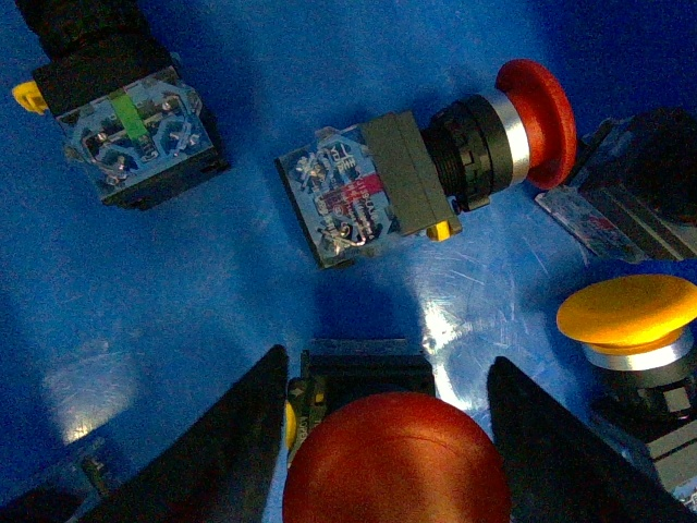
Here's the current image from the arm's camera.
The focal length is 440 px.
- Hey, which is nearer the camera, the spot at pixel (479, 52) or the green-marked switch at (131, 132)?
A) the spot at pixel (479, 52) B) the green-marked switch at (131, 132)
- B
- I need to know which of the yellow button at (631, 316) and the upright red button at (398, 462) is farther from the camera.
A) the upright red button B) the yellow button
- B
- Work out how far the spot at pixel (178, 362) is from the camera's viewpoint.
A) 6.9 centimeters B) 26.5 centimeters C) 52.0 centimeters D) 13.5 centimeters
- D
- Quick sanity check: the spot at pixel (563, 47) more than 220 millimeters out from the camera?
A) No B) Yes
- A
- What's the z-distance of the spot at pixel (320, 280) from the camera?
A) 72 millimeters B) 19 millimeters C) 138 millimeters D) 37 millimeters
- C
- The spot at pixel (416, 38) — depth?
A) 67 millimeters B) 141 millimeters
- B
